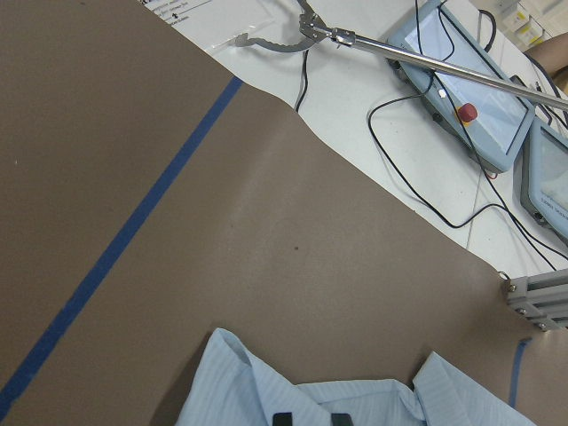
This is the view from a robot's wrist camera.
[INFO] viewer distance to the spot at pixel (36, 214): 26.6 cm.
[INFO] the spot at pixel (19, 235) depth: 25.8 cm.
[INFO] deeper of the spot at pixel (84, 409) and the spot at pixel (239, 294): The spot at pixel (239, 294).
[INFO] the spot at pixel (522, 379) camera distance: 43.0 cm.
[INFO] depth to the spot at pixel (223, 44): 52.3 cm.
[INFO] the spot at pixel (455, 335) camera range: 40.6 cm.
[INFO] distance the spot at pixel (239, 294) to the spot at pixel (19, 235): 15.0 cm.
[INFO] distance from the spot at pixel (84, 409) to the spot at pixel (36, 214): 12.5 cm.
